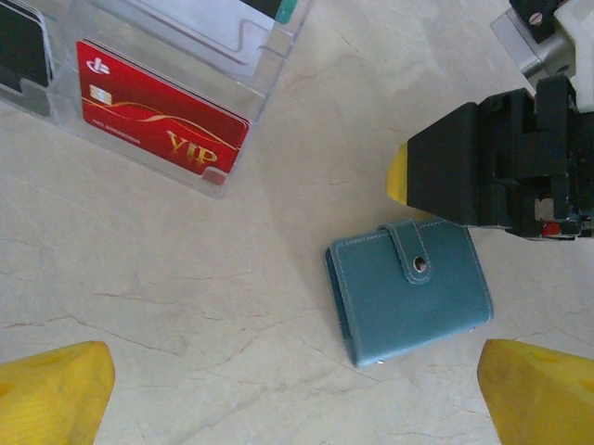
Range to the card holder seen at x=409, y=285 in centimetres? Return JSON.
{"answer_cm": 22.6}
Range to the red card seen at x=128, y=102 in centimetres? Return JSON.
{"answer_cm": 18.6}
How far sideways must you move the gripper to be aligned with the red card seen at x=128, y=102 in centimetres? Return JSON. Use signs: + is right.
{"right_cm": -8.4}
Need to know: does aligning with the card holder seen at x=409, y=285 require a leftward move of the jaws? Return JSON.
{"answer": false}
